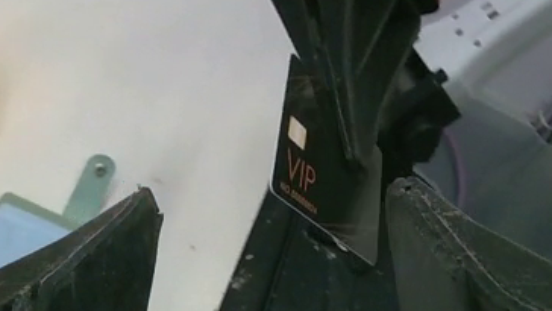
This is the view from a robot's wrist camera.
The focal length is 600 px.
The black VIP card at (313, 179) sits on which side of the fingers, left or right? right
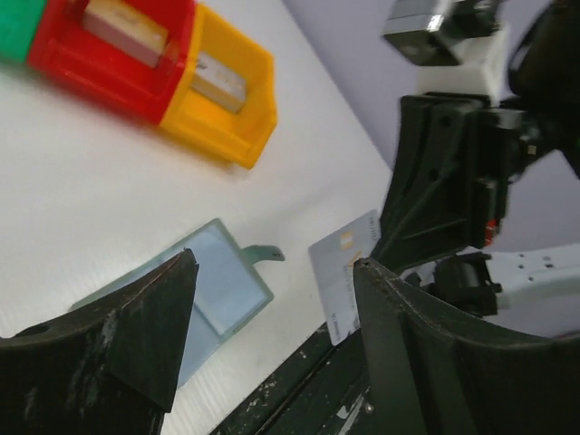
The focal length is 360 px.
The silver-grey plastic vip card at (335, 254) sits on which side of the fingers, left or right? right
